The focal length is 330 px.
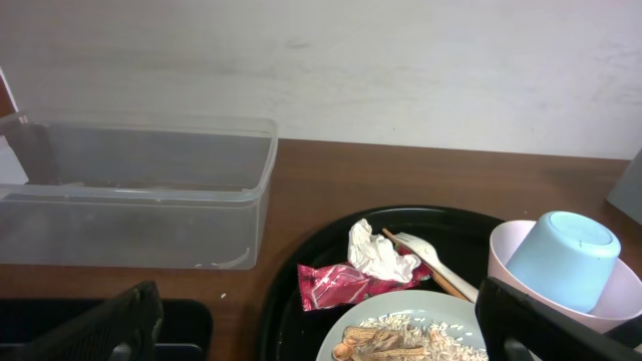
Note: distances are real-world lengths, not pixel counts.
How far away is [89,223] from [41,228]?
4.5 centimetres

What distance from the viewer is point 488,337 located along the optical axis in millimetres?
90

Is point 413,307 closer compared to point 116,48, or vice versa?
point 413,307

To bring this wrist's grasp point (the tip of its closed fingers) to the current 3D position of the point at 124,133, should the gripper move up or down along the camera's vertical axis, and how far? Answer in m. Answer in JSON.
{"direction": "up", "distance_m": 0.096}

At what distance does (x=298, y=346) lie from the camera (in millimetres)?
256

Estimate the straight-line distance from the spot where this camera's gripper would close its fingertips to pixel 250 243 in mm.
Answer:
221

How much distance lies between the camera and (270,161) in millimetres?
324

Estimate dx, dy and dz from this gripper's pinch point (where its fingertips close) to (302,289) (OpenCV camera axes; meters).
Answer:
(-0.016, 0.061, 0.190)

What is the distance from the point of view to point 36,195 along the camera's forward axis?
0.845ft

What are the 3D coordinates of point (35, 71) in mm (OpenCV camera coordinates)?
(-491, -188, 553)

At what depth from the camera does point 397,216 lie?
1.321ft

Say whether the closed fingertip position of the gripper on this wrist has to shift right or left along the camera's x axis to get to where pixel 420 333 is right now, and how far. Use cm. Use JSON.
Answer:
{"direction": "right", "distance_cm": 8.2}

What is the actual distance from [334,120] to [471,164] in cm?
25.8

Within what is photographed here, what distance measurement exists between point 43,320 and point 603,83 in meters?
0.83

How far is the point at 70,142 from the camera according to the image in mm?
429

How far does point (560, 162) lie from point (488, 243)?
1.164ft

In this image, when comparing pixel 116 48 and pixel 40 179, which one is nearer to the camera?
pixel 40 179

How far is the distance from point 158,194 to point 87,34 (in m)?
0.44

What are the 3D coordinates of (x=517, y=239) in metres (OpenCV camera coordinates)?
(0.203, 0.060, 0.337)

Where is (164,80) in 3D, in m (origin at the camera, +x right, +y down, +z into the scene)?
(-0.274, -0.174, 0.561)

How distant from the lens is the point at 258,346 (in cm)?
24.1

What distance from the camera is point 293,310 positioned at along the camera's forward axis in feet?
0.93

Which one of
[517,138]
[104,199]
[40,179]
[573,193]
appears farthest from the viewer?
[517,138]

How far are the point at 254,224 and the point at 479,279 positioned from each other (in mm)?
237

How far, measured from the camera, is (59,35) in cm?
52.5

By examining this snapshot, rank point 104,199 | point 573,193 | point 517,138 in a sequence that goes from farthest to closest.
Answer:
1. point 517,138
2. point 573,193
3. point 104,199

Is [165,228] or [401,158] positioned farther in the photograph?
[401,158]
